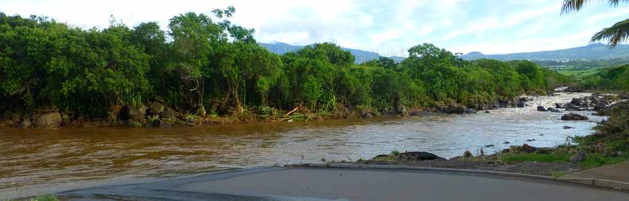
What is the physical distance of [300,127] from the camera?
94.6 ft

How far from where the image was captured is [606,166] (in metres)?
8.96

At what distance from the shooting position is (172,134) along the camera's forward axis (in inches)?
951

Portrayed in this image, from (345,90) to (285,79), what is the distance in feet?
21.7

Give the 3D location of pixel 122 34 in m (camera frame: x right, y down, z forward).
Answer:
(-11.65, -3.98, 28.03)

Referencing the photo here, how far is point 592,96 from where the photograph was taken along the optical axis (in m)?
58.3

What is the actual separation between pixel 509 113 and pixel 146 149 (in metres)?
31.9

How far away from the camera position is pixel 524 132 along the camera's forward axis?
2459cm

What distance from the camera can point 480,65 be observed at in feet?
236

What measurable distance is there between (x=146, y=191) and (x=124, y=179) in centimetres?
244

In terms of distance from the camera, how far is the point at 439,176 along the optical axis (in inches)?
375

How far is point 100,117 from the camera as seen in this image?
97.1ft

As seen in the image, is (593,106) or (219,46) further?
(593,106)

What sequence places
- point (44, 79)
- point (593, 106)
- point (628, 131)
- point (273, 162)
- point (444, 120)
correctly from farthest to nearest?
1. point (593, 106)
2. point (444, 120)
3. point (44, 79)
4. point (273, 162)
5. point (628, 131)

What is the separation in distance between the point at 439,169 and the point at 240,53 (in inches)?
833

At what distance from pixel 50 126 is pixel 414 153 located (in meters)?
23.1

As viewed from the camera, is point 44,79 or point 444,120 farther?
point 444,120

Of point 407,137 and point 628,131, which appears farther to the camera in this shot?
point 407,137

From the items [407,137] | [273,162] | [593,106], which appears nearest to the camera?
[273,162]

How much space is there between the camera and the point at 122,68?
26516 millimetres

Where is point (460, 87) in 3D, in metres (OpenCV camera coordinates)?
(15.49, -1.36, 48.94)

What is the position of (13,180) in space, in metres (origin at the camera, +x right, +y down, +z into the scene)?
(-7.76, 2.05, 11.88)

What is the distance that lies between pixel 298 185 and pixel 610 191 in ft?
17.8
